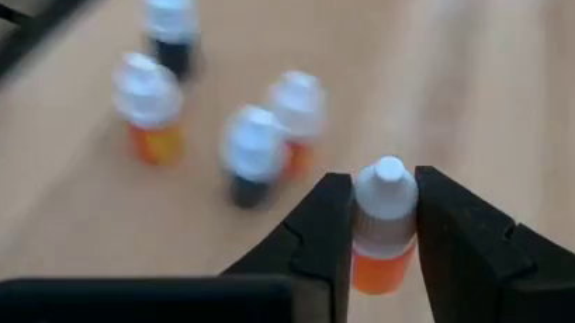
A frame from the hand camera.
**I need the width of the white cap at x=149, y=99.**
2.0cm

**Any idea how far the small orange bottle at x=297, y=91 is from the white cap at x=149, y=99?
(A) 8.9cm
(B) 16.6cm
(C) 4.8cm
(D) 2.6cm**
C

**Estimate depth: the white cap at x=149, y=99.
(A) 8.0cm
(B) 27.4cm
(C) 14.8cm
(D) 50.7cm**
C

**How far into the scene is the small orange bottle at x=297, y=91, counting from the camera?
(A) 27.5cm
(B) 4.4cm
(C) 14.9cm
(D) 8.1cm**
C

